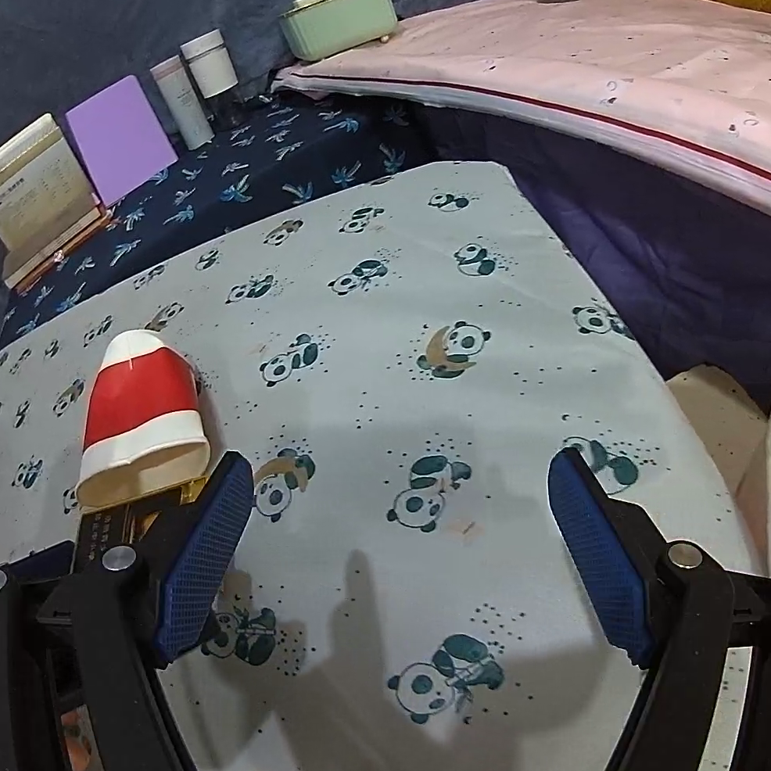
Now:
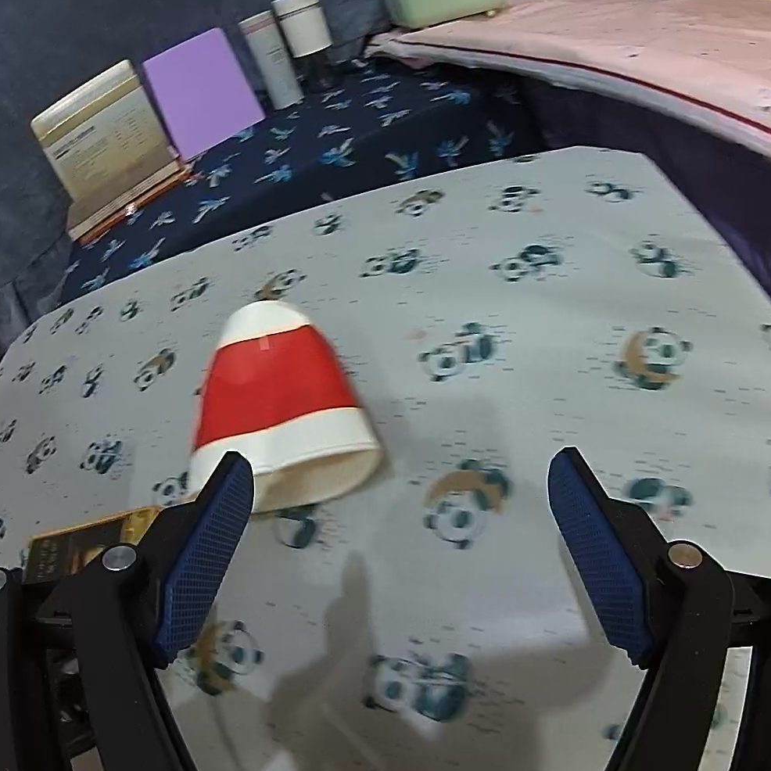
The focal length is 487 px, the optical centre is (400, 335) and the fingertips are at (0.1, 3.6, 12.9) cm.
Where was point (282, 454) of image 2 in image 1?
[134, 450]
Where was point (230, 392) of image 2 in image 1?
[104, 406]
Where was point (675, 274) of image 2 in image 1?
[492, 270]
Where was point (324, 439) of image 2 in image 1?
[165, 436]
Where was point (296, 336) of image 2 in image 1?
[154, 357]
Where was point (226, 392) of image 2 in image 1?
[101, 406]
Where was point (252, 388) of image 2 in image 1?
[119, 401]
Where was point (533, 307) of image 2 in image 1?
[356, 315]
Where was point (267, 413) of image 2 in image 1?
[127, 420]
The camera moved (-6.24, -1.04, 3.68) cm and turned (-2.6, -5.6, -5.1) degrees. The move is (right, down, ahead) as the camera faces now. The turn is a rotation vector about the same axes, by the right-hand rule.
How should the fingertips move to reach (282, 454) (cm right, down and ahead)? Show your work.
Match in image 1: (134, 450)
Lens distortion: too large to triangulate
Estimated depth: about 17.2 cm
Right of the camera: about -4.4 cm
Down from the camera: about 4.4 cm
From the fingertips = (right, down, depth) - fingertips = (-4.4, 4.4, 17.2) - (0.1, 3.6, 12.9) = (-4.5, 0.8, 4.3) cm
Between the fingers? no
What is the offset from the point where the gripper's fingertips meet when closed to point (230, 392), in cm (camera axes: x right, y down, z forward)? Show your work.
Match in image 1: (104, 406)
Lens distortion: too large to triangulate
Estimated depth: about 19.7 cm
Right of the camera: about -7.2 cm
Down from the camera: about 2.4 cm
From the fingertips = (right, down, depth) - fingertips = (-7.2, 2.4, 19.7) - (0.1, 3.6, 12.9) = (-7.3, -1.2, 6.8) cm
Between the fingers? no
